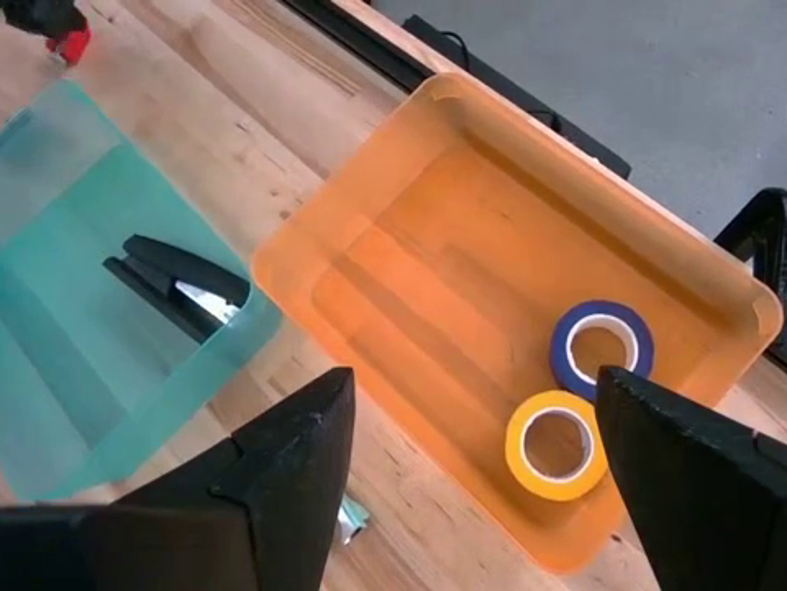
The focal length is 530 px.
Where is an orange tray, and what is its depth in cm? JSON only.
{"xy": [392, 286], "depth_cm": 38.0}
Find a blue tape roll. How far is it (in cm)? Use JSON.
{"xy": [602, 347], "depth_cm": 34.6}
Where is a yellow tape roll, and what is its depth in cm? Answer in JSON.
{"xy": [558, 444], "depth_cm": 33.2}
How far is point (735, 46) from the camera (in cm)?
135.3
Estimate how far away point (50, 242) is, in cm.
43.8
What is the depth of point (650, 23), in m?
1.414
